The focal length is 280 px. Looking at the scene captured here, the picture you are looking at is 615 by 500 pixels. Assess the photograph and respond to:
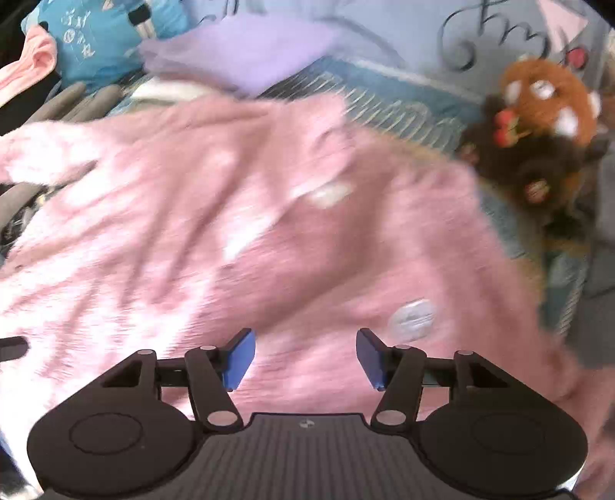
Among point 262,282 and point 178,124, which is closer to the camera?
point 262,282

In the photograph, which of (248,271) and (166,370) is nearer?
(166,370)

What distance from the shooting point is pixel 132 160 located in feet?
0.691

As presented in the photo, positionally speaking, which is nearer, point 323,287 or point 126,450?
point 126,450

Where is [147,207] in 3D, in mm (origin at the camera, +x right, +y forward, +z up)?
(-126, 191, 47)

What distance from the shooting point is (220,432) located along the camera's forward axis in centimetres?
5.0

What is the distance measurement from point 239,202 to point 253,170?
0.032 m

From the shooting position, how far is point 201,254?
182 millimetres

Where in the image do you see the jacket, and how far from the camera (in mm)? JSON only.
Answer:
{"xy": [238, 238], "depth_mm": 189}

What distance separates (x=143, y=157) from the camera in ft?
0.696

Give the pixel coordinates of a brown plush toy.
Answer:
(541, 127)

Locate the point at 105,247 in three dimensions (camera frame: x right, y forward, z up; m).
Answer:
(-0.156, 0.176, 0.015)

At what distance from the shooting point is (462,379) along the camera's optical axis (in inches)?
2.57

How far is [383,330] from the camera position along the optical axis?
160mm

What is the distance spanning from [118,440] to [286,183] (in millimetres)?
200

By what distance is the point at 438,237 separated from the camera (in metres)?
0.191

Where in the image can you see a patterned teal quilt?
(404,111)

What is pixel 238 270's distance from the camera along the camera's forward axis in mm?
179

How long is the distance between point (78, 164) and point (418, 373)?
0.327 m

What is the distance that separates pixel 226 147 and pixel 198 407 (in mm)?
217
